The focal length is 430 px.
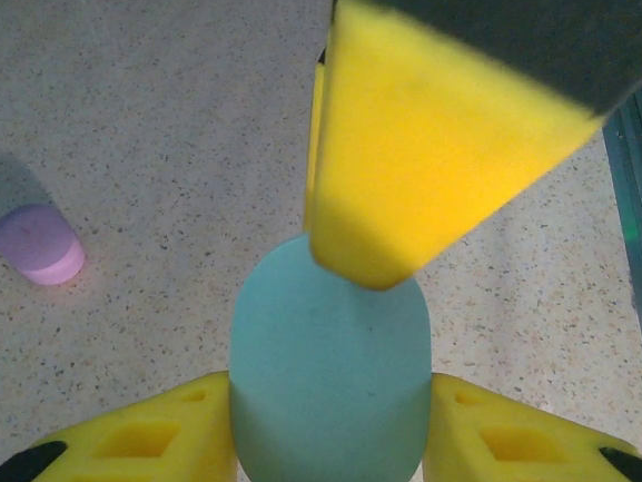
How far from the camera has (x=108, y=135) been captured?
36.2 cm

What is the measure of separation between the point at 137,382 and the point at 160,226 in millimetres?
111

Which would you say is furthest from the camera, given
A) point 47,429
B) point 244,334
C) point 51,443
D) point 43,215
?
point 43,215

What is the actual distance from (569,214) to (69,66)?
0.463 m

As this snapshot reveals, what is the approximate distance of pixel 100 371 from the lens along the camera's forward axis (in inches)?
9.90

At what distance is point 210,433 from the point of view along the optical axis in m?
0.069

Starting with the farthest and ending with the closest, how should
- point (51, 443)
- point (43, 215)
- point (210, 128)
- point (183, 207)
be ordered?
point (210, 128) > point (183, 207) > point (43, 215) > point (51, 443)

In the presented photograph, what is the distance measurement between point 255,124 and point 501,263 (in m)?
0.228

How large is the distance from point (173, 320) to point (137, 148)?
16.1cm

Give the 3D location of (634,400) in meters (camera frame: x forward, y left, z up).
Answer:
(0.249, -0.183, -0.093)

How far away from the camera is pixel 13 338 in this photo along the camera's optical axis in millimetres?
261

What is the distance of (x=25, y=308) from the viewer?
27.2 centimetres

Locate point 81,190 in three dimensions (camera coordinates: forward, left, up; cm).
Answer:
(32.8, 18.2, 3.8)

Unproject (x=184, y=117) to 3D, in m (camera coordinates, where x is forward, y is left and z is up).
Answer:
(0.377, 0.119, 0.107)

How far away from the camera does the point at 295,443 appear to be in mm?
78

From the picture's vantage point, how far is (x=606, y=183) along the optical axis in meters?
0.344

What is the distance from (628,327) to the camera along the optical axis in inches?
10.80

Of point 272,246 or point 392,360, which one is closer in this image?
point 392,360

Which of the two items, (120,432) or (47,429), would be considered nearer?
(120,432)

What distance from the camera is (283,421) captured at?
0.078m

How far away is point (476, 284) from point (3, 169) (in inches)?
14.41

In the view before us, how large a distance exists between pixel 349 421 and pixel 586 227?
0.312 m

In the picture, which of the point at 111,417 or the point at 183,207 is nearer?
the point at 111,417
